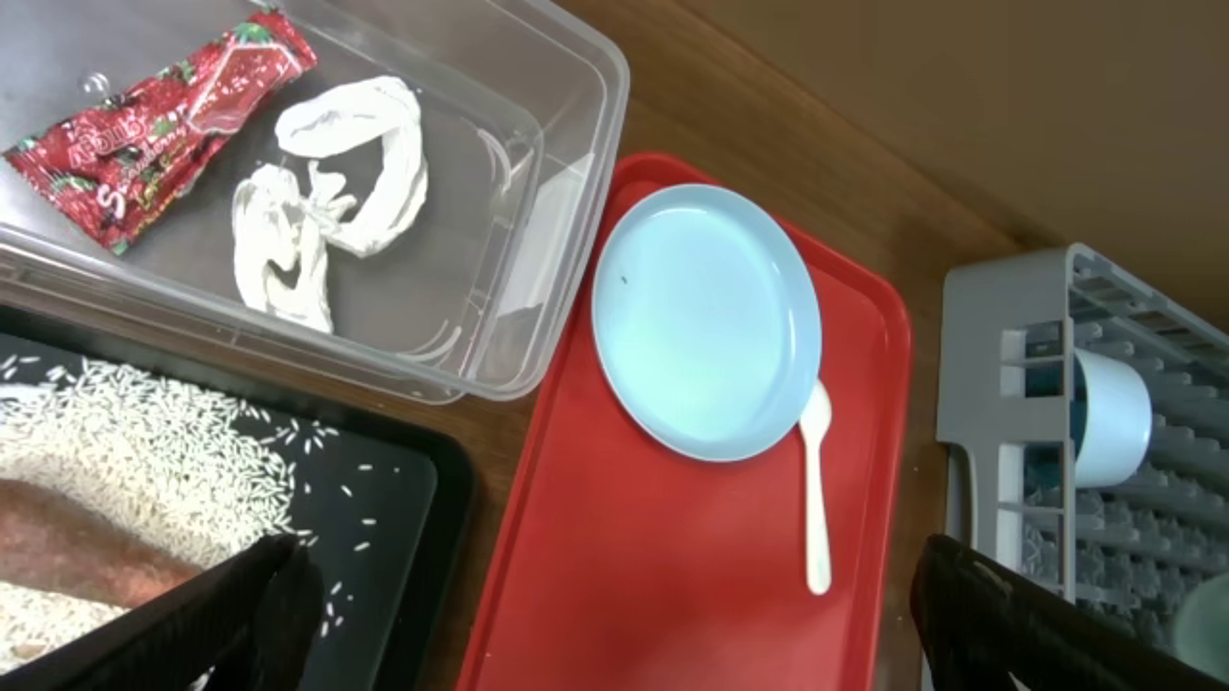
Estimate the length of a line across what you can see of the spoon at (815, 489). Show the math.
Real span: about 14.8 cm
Endpoints: (815, 386), (815, 594)
Span in the image = 594 - 386 = 208 px
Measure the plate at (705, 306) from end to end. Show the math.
Real span: about 18.7 cm
Endpoints: (682, 185), (731, 459)
Span in the image = sqrt((731 - 682)^2 + (459 - 185)^2) = 278 px
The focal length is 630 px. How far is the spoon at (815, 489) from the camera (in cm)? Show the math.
Distance = focal length * real span / span in the image = 630 * 14.8 / 208 = 44.8 cm
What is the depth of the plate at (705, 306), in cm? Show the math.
Distance = focal length * real span / span in the image = 630 * 18.7 / 278 = 42.4 cm
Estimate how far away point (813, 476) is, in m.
0.452
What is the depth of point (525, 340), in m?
0.282
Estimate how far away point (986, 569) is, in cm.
7.8
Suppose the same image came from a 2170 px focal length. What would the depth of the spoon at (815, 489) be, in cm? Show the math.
Distance = focal length * real span / span in the image = 2170 * 14.8 / 208 = 154.4 cm
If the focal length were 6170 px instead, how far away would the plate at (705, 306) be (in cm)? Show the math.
Distance = focal length * real span / span in the image = 6170 * 18.7 / 278 = 415.0 cm
